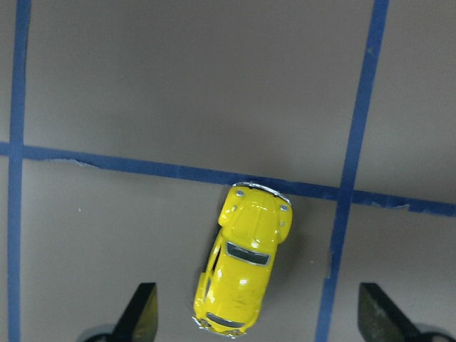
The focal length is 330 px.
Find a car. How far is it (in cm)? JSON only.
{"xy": [255, 217], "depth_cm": 20.5}
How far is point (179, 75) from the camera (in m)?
0.22
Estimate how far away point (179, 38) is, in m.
0.22
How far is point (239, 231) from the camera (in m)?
0.20
